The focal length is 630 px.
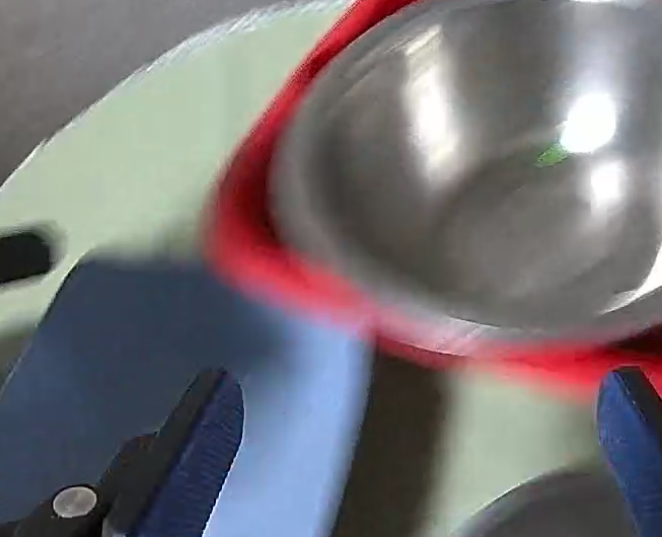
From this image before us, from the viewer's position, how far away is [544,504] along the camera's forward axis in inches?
7.24

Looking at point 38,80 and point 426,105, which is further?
point 38,80

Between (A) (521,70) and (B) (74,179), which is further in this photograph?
(B) (74,179)

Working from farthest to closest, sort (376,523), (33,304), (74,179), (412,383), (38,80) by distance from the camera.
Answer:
(38,80) > (74,179) > (33,304) > (412,383) > (376,523)

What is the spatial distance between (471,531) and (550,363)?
6.3 cm

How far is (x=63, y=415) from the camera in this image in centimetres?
25.8

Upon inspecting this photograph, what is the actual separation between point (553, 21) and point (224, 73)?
25.9 cm

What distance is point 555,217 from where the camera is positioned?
10.80 inches

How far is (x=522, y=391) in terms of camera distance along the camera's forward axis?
0.246 meters

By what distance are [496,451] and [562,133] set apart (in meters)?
0.157

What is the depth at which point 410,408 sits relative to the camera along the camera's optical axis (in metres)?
0.262

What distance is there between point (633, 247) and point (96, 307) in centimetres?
24.4

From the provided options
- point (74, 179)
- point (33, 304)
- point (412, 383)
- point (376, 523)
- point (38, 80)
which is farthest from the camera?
point (38, 80)

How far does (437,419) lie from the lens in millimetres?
254

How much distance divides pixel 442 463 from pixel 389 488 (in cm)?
2.4

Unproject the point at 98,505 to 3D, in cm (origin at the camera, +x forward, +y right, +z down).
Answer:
(8.0, -3.4, 3.4)

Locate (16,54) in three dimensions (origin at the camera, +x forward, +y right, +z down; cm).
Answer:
(109.3, -64.6, -41.0)

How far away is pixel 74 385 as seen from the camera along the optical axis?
0.264 meters

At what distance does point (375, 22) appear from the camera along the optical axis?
0.306 m

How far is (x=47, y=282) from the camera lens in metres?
0.392

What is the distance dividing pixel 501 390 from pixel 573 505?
0.074m

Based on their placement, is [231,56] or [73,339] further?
[231,56]

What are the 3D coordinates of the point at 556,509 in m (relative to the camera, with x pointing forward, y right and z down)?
(0.183, 0.070, 0.080)
